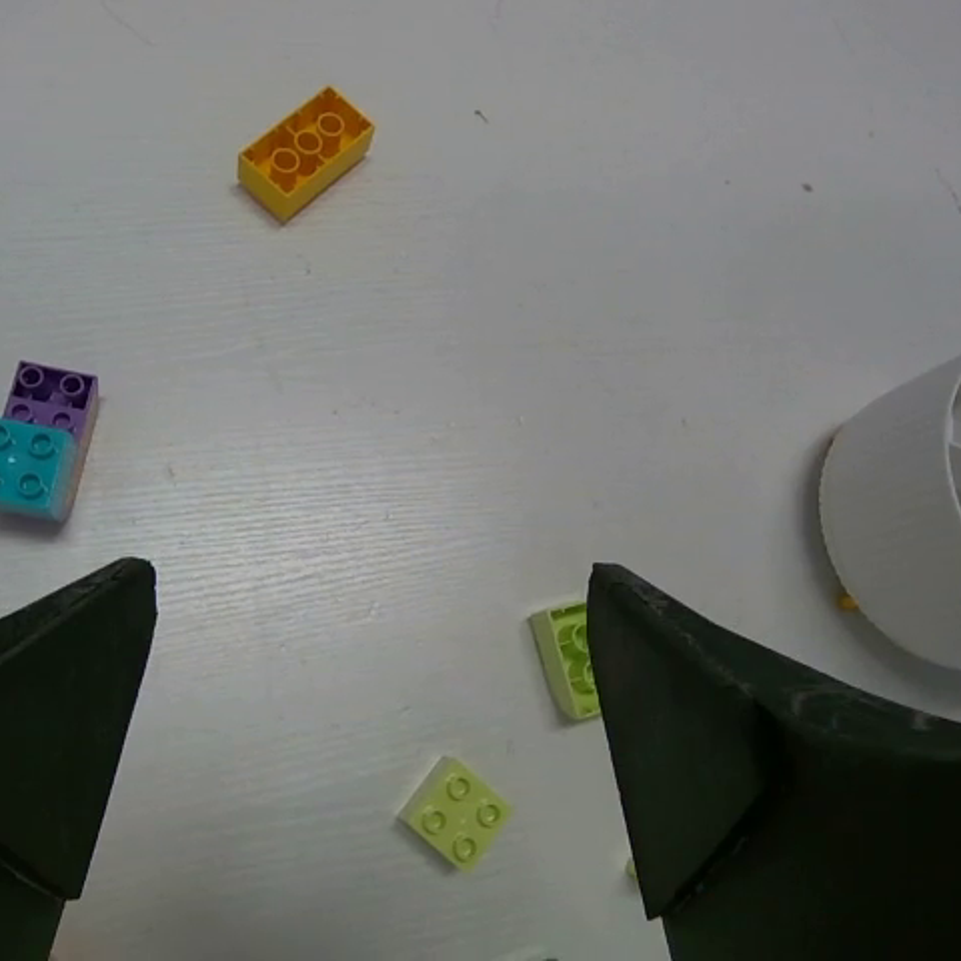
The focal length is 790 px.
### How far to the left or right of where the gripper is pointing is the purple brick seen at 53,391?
Probably 13.8 centimetres to the left.

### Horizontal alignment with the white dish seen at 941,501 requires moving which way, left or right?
Right for the white dish seen at 941,501.

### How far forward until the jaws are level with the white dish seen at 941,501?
The white dish seen at 941,501: 11.5 centimetres.

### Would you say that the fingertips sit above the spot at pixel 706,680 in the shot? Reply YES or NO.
YES.

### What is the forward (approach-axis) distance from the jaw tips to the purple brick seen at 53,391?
Estimated 15.4 centimetres.

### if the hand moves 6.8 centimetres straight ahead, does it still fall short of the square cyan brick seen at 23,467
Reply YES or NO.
YES

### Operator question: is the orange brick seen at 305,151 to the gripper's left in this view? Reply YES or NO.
YES

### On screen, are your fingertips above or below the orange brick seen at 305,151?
The fingertips appear below the orange brick seen at 305,151 in the photo.

